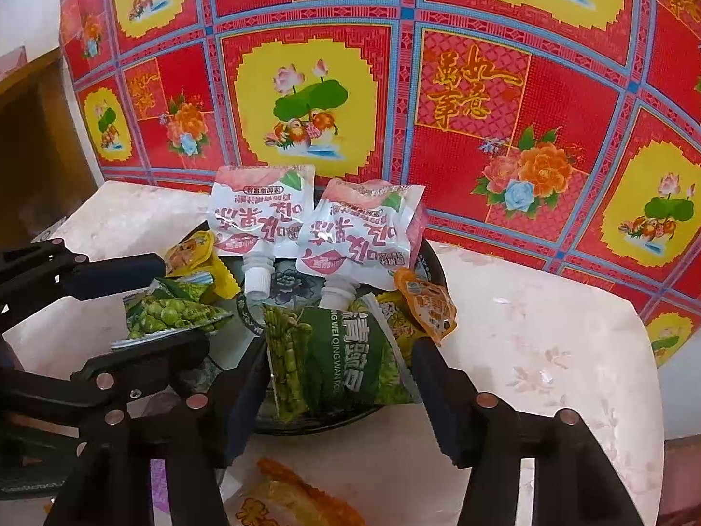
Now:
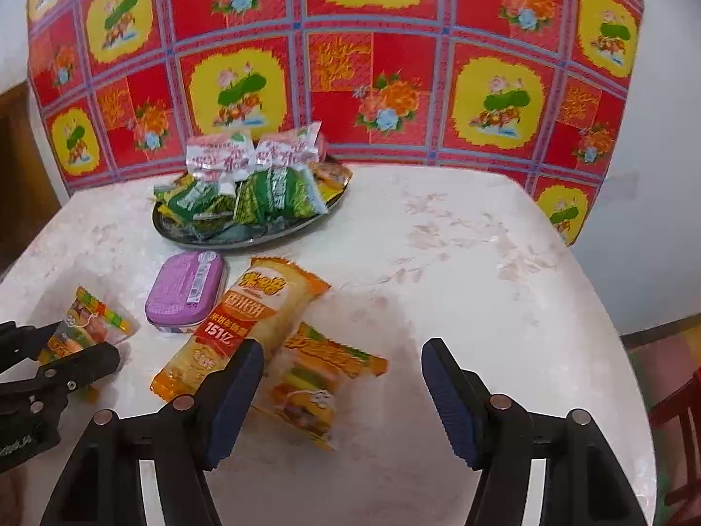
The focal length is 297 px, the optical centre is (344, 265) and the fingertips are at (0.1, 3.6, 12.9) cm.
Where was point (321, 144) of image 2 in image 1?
[417, 225]
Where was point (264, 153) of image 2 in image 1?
[325, 224]
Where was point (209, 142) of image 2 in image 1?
[247, 183]
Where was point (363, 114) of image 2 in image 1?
[488, 179]
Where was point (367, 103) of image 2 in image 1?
[498, 165]
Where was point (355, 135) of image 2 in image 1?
[468, 206]
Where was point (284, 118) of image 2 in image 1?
[368, 157]
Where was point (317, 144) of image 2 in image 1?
[412, 228]
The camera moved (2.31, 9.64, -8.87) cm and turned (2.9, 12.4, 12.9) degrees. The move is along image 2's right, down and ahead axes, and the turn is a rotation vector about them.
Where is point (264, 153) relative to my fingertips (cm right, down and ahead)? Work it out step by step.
Same point in image 1: (325, 224)
Lens distortion: too large to triangulate
Depth by eye ~ 25.4 cm
Right of the camera ~ -7.4 cm
Down from the camera ~ -10.4 cm
From the fingertips = (right, down, depth) - fingertips = (-7.4, -10.4, 25.4) - (0.1, 3.6, 12.9) = (-7.5, -14.0, 12.5) cm
Between the fingers? no
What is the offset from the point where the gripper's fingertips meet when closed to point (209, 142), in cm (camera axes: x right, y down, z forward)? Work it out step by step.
Same point in image 1: (247, 183)
Lens distortion: too large to triangulate
Depth by eye ~ 25.4 cm
Right of the camera ~ -13.3 cm
Down from the camera ~ -12.1 cm
From the fingertips = (right, down, depth) - fingertips = (-13.3, -12.1, 25.4) - (0.1, 3.6, 12.9) = (-13.4, -15.7, 12.5) cm
Between the fingers? no
